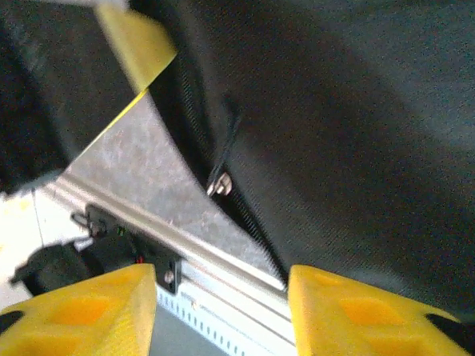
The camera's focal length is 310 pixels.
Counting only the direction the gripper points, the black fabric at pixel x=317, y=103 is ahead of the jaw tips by 0.071 m.
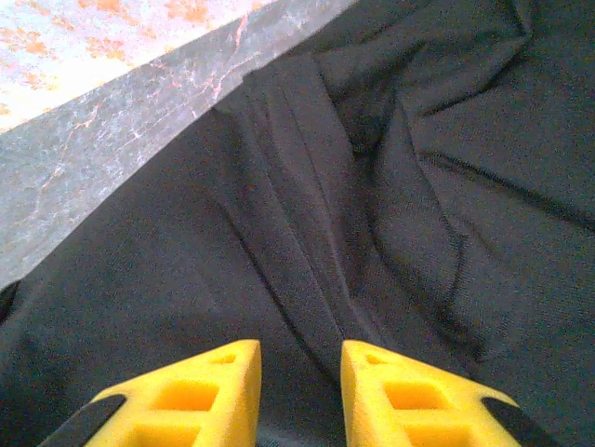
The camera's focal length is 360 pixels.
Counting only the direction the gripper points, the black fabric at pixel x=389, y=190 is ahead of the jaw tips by 0.120 m.
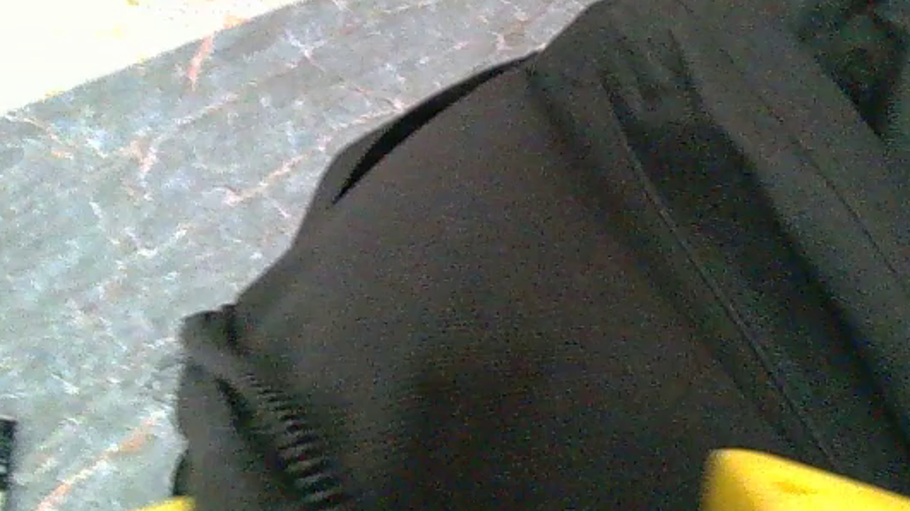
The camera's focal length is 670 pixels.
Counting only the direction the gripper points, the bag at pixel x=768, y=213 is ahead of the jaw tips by 0.108 m.
